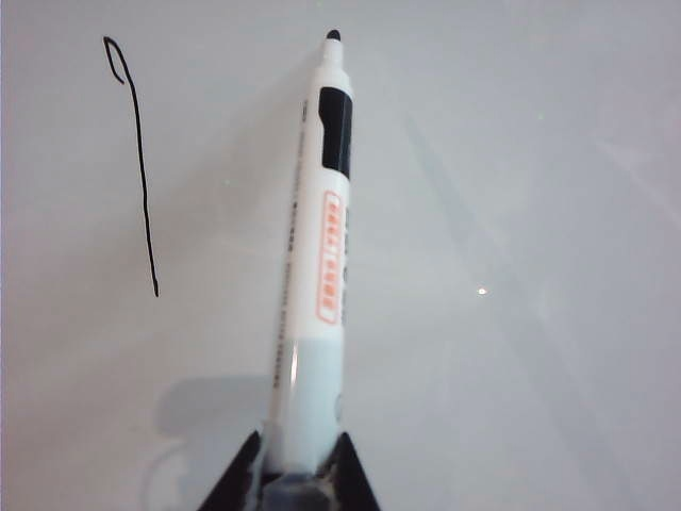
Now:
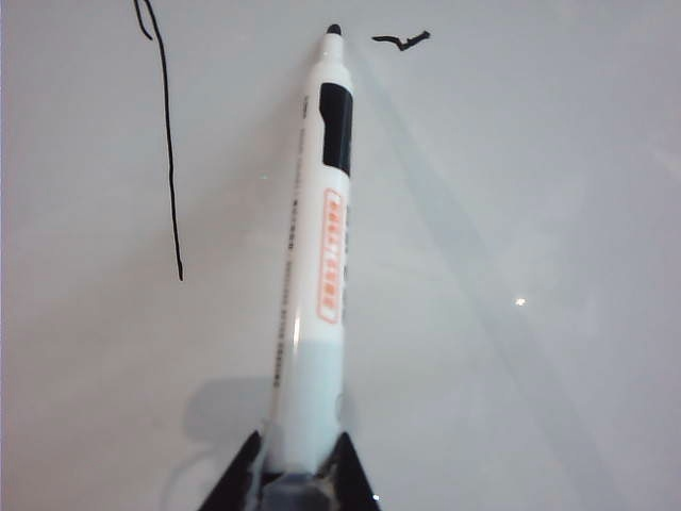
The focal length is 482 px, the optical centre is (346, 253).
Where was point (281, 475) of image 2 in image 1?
on the gripper
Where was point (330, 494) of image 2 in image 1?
on the gripper
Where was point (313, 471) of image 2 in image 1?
on the gripper
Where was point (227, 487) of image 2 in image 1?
on the gripper
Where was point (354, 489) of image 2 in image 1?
on the gripper
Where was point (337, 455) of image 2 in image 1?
on the gripper
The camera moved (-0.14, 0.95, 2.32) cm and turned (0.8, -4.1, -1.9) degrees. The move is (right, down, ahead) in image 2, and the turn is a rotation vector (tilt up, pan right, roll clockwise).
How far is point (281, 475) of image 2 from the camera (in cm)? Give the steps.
Same point in image 1: it moves with the camera, so can't triangulate
Depth ≈ 8.3 cm
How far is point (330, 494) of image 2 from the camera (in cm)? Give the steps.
Same point in image 1: it moves with the camera, so can't triangulate
Depth ≈ 7.9 cm
